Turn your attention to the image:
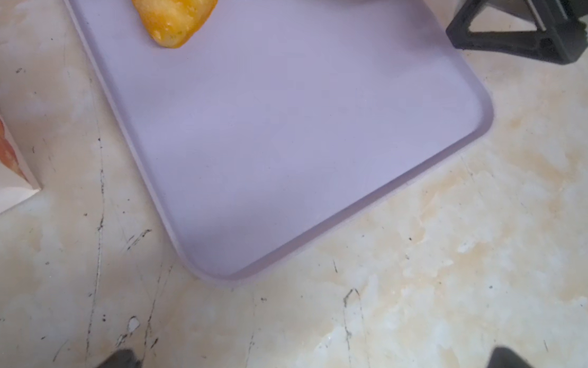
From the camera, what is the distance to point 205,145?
24.3 cm

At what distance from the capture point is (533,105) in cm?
31.1

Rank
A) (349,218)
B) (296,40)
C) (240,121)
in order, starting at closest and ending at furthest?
(349,218)
(240,121)
(296,40)

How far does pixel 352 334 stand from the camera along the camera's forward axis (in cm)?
22.2

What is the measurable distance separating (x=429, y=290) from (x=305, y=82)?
165 mm

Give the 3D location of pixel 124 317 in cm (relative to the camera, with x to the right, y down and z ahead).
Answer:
(-9.3, 6.8, 20.5)

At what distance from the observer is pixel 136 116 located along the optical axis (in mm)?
241

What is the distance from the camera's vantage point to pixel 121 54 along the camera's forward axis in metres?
0.255

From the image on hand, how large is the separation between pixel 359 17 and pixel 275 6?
0.073 m

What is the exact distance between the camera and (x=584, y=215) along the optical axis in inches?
11.07

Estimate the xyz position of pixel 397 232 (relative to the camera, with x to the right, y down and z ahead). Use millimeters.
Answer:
(73, 31, 248)

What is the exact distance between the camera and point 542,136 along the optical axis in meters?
0.300

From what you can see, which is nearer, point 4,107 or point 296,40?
point 4,107

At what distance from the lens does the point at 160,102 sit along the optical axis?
0.813 ft

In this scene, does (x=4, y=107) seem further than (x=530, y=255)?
No

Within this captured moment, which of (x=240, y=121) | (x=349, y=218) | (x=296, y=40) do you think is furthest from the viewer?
(x=296, y=40)

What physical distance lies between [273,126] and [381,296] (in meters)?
0.131

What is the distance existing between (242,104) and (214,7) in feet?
0.259

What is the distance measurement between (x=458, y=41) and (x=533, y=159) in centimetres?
13.3

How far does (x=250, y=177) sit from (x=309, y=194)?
0.041 m

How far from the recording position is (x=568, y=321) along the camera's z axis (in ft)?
0.814

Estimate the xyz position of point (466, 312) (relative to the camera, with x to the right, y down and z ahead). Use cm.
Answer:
(11.7, 8.0, 23.8)
